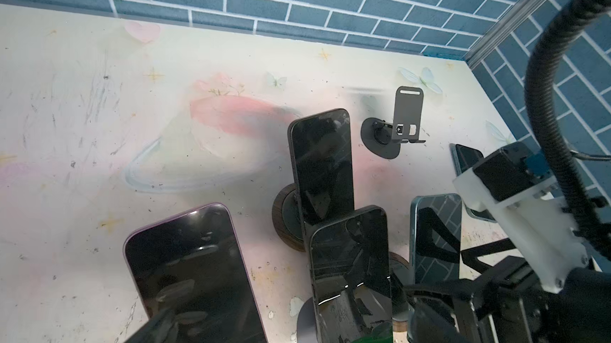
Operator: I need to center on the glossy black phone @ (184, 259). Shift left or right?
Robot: left
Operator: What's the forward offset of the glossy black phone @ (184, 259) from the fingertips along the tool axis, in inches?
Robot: 3 inches
